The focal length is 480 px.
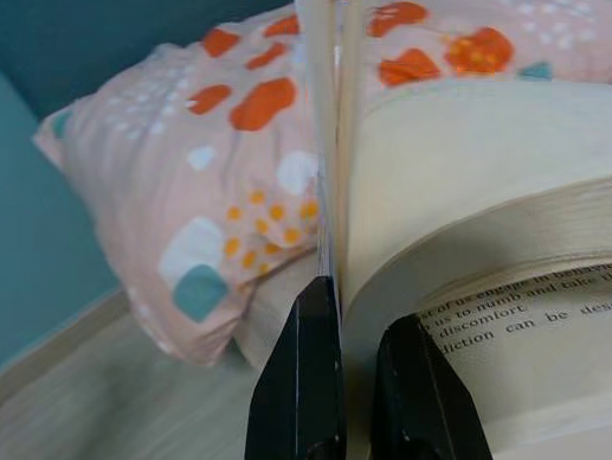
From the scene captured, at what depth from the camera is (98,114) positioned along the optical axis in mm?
540

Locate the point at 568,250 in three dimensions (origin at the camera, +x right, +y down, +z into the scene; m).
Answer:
(0.048, 0.004, 0.088)

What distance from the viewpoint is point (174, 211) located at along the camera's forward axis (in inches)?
17.07

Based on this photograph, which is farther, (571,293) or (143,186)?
(143,186)

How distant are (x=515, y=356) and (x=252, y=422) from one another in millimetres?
69

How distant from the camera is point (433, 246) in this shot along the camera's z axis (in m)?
0.080

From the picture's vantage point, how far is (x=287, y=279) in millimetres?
462

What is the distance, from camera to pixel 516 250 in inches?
3.37

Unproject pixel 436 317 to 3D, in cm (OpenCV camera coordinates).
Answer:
(3.0, 2.0, 11.2)

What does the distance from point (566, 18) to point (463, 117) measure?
0.501 m

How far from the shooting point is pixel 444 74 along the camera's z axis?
0.474m

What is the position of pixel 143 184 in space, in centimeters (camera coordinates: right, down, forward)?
(-15.2, -4.3, 45.5)

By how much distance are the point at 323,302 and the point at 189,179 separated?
37.8 centimetres

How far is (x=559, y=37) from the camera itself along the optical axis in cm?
50.4

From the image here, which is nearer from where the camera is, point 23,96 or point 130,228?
point 130,228

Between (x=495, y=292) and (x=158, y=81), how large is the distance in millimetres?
519

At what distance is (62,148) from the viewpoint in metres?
0.583

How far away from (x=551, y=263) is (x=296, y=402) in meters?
0.053

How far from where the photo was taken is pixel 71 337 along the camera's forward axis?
0.952 metres

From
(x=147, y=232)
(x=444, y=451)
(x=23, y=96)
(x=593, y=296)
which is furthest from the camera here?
(x=23, y=96)

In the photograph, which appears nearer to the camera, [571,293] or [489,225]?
[489,225]

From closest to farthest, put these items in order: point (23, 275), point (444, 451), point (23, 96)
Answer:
point (444, 451) → point (23, 96) → point (23, 275)
